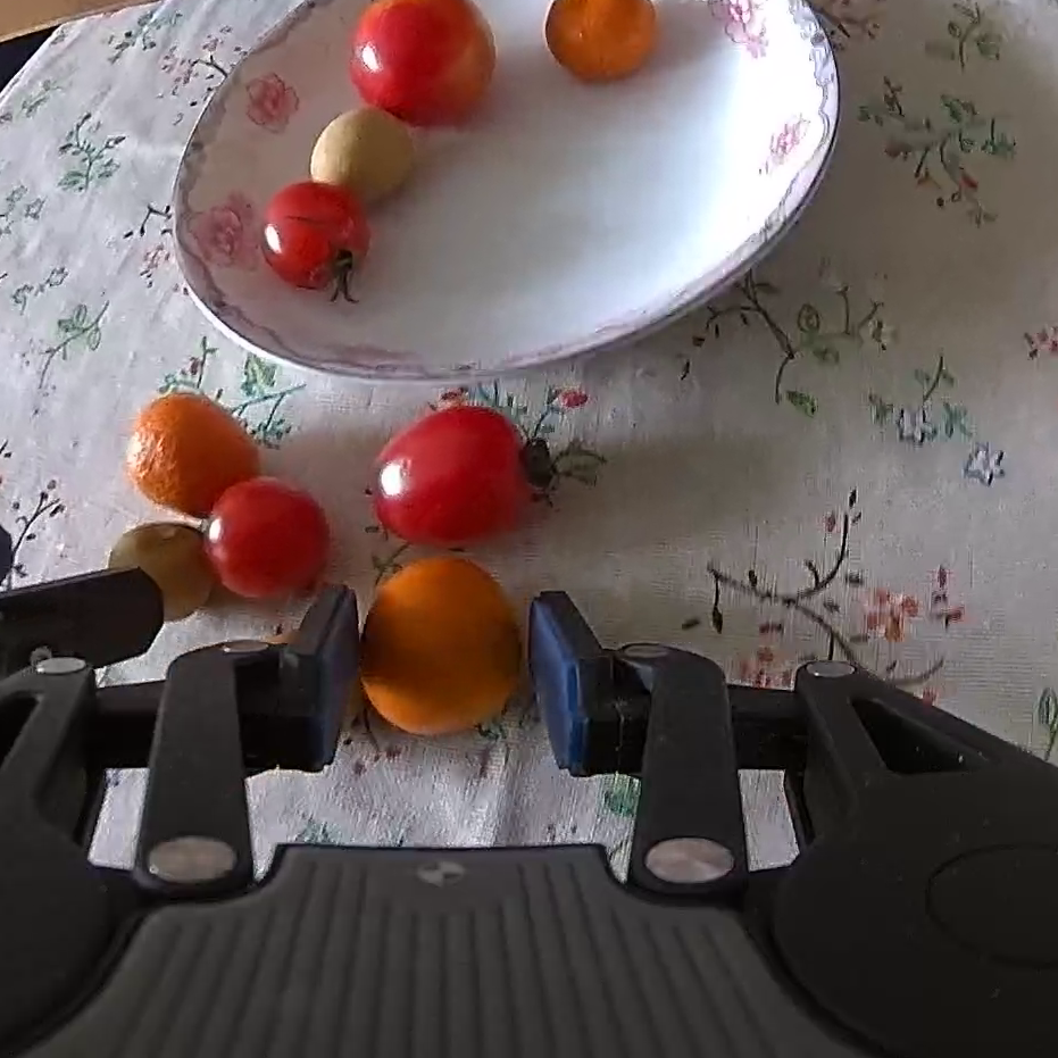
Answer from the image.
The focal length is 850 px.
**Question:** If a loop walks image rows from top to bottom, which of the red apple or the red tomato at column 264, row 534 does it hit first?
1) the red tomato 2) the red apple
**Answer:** 2) the red apple

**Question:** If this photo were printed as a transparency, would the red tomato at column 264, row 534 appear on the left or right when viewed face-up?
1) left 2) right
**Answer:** 1) left

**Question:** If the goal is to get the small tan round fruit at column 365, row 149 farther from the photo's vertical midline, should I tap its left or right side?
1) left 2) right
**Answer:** 2) right

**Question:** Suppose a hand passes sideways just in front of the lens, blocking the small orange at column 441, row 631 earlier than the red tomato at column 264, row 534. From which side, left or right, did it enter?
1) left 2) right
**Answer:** 2) right

